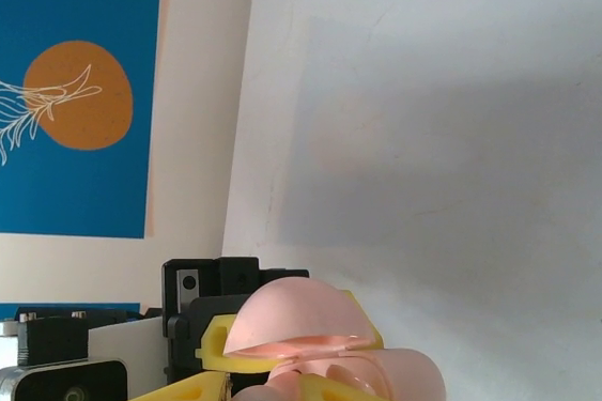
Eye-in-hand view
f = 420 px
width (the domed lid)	1.9 cm
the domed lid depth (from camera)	9.6 cm
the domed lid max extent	3.3 cm
